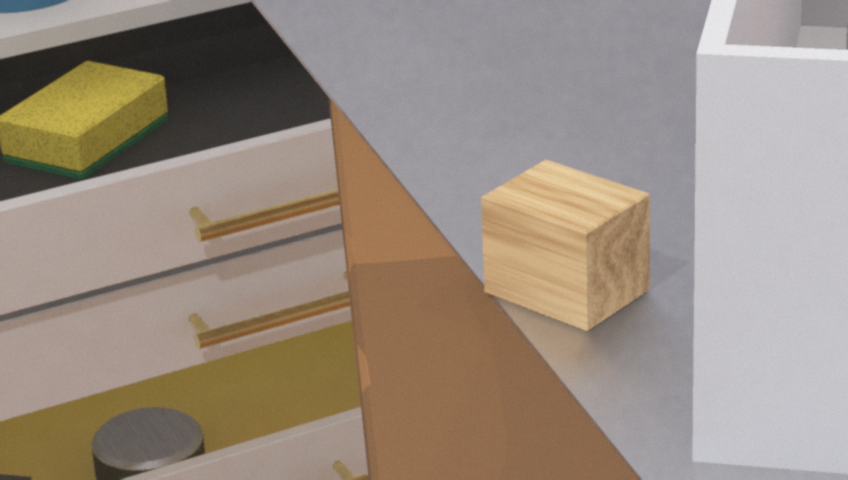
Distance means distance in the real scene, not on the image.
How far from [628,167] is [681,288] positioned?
8.5 cm

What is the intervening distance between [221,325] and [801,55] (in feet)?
3.530

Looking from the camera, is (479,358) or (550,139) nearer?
(479,358)

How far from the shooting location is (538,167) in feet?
2.427

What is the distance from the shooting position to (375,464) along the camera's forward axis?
2.177 feet

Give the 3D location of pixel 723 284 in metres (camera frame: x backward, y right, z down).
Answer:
(-0.627, 0.078, 0.012)

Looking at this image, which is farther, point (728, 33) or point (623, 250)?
point (623, 250)

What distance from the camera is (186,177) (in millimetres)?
1553

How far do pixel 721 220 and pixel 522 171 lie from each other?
201 millimetres

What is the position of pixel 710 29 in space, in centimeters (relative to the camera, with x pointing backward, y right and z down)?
(-61.1, 7.2, -5.3)

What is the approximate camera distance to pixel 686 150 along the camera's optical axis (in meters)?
0.822

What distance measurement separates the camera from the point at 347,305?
1.638 meters

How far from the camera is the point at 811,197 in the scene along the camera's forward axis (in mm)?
610

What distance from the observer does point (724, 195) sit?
0.615 meters

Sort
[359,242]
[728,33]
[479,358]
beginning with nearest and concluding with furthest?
[728,33], [479,358], [359,242]

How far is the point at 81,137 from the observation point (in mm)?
1680

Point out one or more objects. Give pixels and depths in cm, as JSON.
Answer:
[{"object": "block", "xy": [566, 244], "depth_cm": 70.9}]

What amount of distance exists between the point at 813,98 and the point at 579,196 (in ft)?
0.446
